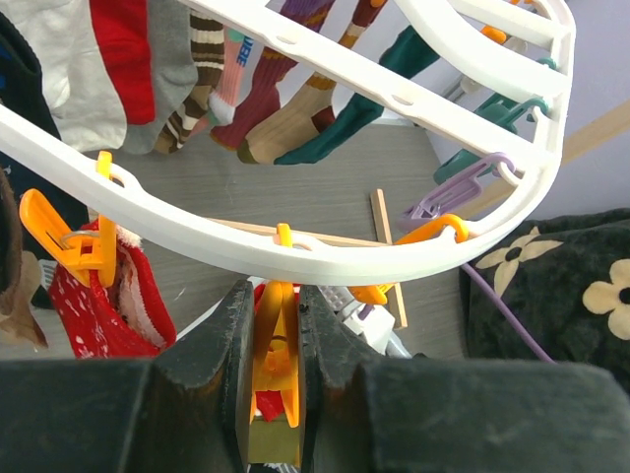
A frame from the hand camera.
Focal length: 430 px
Question: depth check: pixel (x=193, y=249) vs pixel (x=102, y=42), which is farther
Answer: I'd go with pixel (x=102, y=42).

Question: the depth at pixel (x=572, y=241) in millimetres? Roughly is fine.
Answer: Its depth is about 709 mm.

Question: depth from camera for pixel (x=153, y=106)
Give it in millimetres. Roughly is fine.
Answer: About 500 mm.

Question: Depth reading at pixel (x=192, y=270) in millimetres? Roughly is fine.
Answer: Somewhere near 609 mm.

Question: For my depth test, please say which of pixel (x=123, y=195) and pixel (x=550, y=123) is the farther object.
Answer: My answer is pixel (x=550, y=123).

Question: how far away is pixel (x=193, y=249) from pixel (x=550, y=123)
Give it in millimetres. Roughly is fine.
Answer: The distance is about 182 mm.

